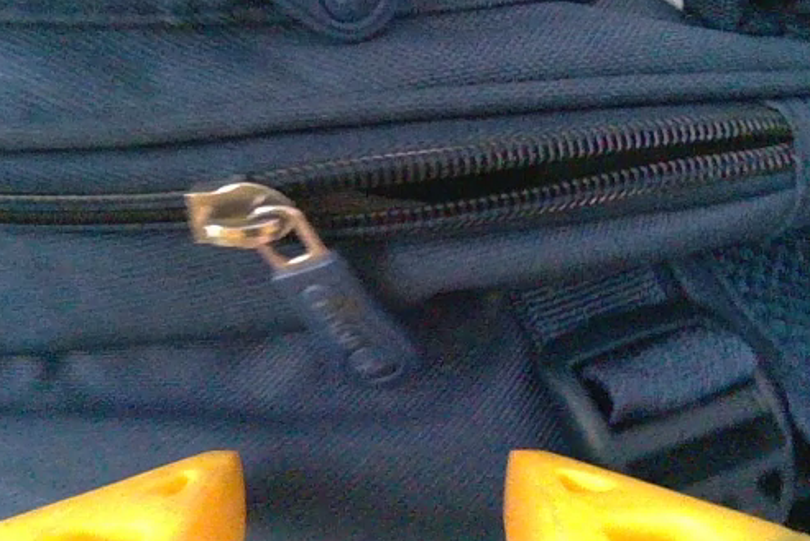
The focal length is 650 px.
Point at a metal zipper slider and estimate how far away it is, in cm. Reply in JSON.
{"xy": [237, 216], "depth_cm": 9.0}
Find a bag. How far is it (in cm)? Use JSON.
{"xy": [643, 298], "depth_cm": 11.6}
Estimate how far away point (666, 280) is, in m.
0.117
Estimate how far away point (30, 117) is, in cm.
9.2
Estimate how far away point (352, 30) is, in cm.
9.7
